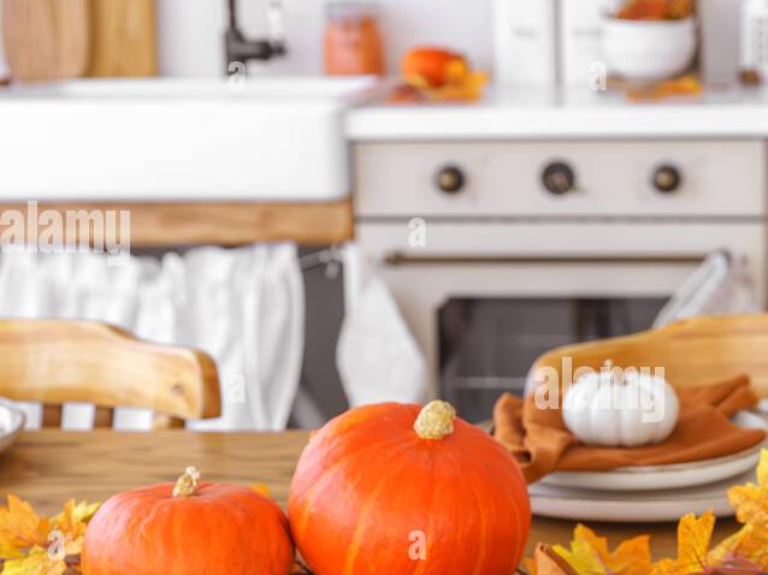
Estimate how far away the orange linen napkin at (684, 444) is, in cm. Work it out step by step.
Edges: (492, 422), (756, 403)
Real size ≈ 17.9 cm
Apparent size = √((756 − 492)² + (422 − 403)²) = 265 px
Focal length ≈ 1800 px
Distance from the camera = focal length × real size / apparent size = 1800 × 17.9 / 265 = 121.6 cm
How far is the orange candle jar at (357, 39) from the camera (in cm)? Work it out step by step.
Edges: (353, 1), (353, 76)
Real size ≈ 14.0 cm
Apparent size = 76 − 1 = 75 px
Distance from the camera = focal length × real size / apparent size = 1800 × 14.0 / 75 = 336.0 cm
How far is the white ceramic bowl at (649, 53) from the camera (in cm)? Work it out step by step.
Edges: (601, 49), (697, 49)
Real size ≈ 16.6 cm
Apparent size = 697 − 601 = 96 px
Distance from the camera = focal length × real size / apparent size = 1800 × 16.6 / 96 = 311.3 cm
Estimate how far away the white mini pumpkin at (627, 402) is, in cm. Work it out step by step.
Edges: (562, 407), (679, 407)
Real size ≈ 7.9 cm
Apparent size = 679 − 562 = 117 px
Distance from the camera = focal length × real size / apparent size = 1800 × 7.9 / 117 = 121.5 cm
